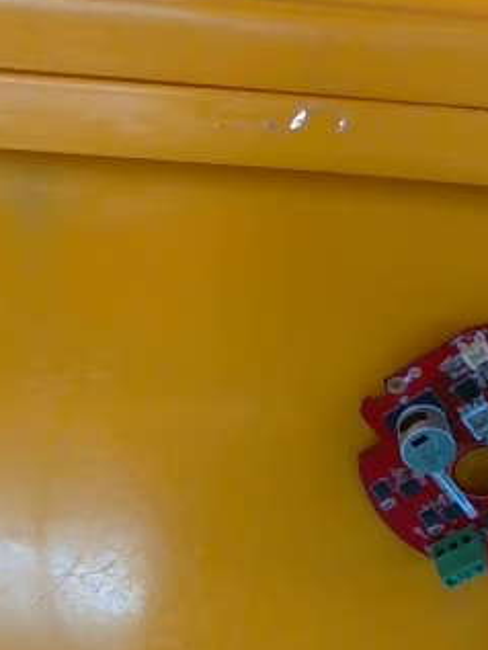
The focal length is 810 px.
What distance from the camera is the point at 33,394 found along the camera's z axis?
253 mm

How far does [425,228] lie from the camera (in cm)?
23.9

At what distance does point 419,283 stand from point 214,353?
0.066m

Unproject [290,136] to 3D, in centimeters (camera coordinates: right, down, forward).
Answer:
(1.0, -4.0, 16.9)

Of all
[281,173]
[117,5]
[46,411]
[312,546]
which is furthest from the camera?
[312,546]

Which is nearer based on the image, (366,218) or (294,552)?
(366,218)

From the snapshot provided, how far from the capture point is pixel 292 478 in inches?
10.50

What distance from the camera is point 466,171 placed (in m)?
0.176

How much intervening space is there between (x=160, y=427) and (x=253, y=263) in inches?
2.43

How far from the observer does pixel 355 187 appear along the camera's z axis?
0.767 feet

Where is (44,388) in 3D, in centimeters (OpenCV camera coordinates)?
(-6.3, 2.0, 25.2)

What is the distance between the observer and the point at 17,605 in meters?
0.280

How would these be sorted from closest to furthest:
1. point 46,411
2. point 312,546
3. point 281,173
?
point 281,173 < point 46,411 < point 312,546

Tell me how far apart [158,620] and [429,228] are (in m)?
0.165

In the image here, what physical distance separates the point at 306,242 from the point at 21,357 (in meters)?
0.094

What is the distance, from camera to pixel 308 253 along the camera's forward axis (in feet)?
0.787

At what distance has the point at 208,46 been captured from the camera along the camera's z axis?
16.5 centimetres

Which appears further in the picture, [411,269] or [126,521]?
[126,521]

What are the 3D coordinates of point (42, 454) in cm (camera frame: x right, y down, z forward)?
(-6.6, 4.2, 26.0)

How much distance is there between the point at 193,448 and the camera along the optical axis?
0.261 metres

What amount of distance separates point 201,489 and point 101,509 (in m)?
0.034

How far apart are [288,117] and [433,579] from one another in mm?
184
